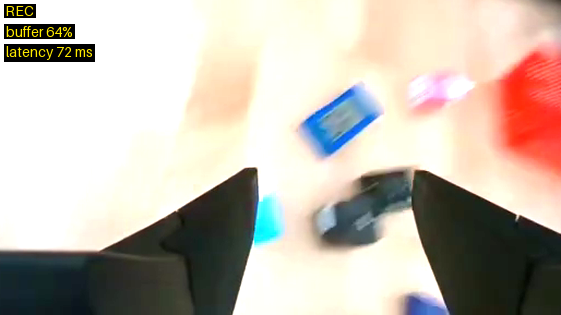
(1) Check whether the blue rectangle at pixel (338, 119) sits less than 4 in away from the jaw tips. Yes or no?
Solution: No.
